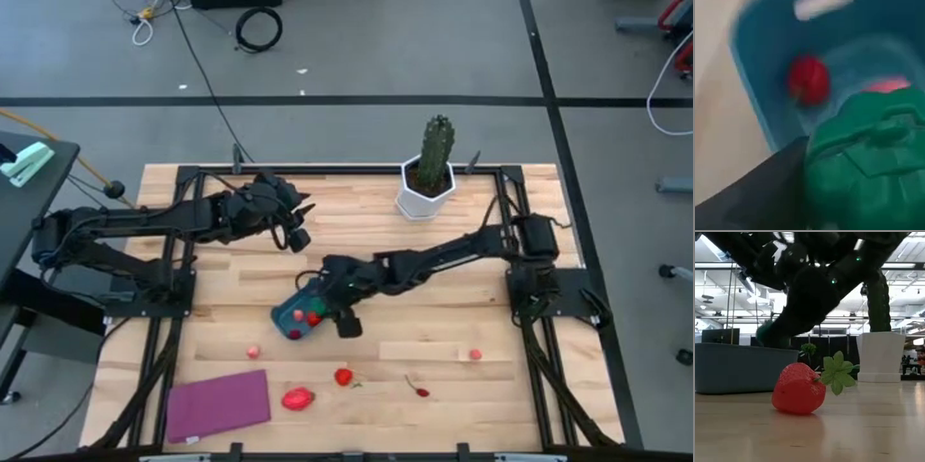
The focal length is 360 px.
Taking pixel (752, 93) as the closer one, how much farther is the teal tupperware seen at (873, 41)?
Roughly 2.4in.
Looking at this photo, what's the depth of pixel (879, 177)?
Roughly 3.0in.
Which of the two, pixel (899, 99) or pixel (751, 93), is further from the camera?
Pixel (751, 93).
